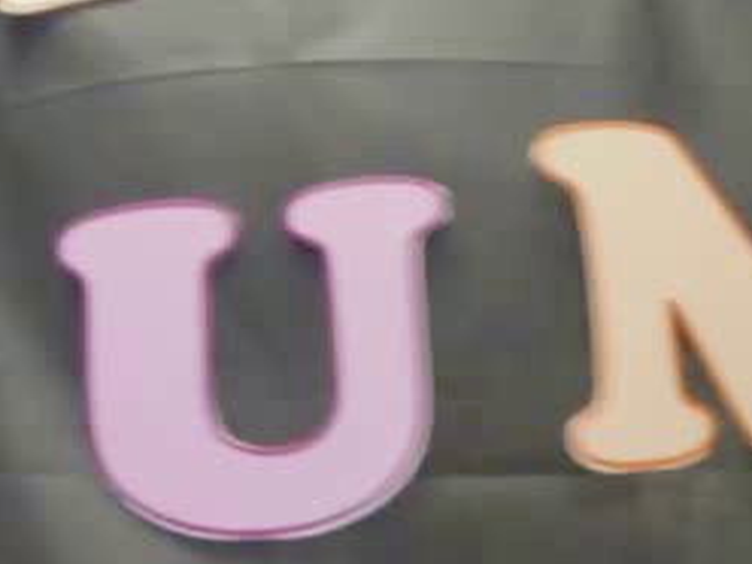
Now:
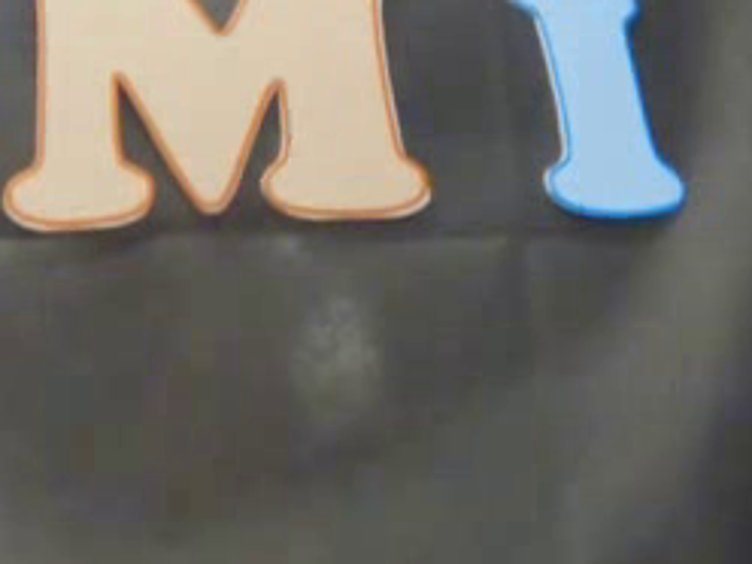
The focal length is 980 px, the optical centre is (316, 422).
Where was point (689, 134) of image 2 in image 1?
out of view
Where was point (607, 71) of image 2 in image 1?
out of view
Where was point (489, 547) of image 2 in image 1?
out of view
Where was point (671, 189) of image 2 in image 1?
out of view
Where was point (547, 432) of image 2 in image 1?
out of view
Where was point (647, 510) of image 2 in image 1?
out of view
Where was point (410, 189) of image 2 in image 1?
out of view
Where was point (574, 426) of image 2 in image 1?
out of view
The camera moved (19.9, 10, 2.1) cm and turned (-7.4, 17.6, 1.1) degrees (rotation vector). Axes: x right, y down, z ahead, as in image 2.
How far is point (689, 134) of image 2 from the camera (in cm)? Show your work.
Match in image 1: out of view, so can't triangulate
Estimated depth ≈ 85.7 cm
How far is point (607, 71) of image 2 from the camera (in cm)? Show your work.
Match in image 1: out of view, so can't triangulate
Estimated depth ≈ 83.7 cm
